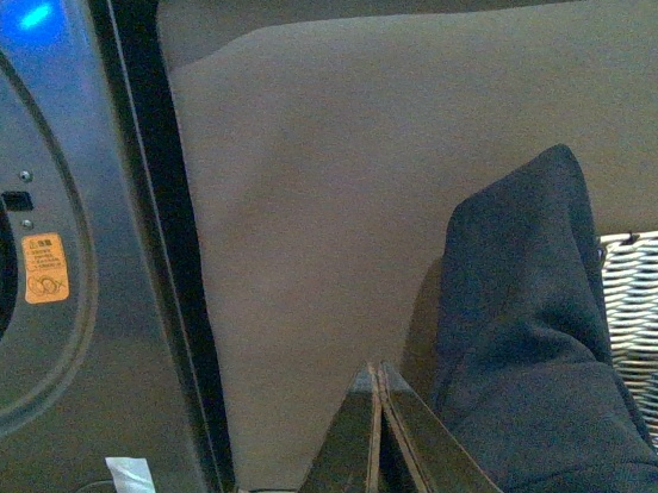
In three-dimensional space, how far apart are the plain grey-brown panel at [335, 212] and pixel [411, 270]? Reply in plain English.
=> Roughly 8.1 cm.
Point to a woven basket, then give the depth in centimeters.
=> [657, 297], 39.6 cm
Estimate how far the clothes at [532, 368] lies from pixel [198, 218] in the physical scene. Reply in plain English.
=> That's roughly 27.1 cm.
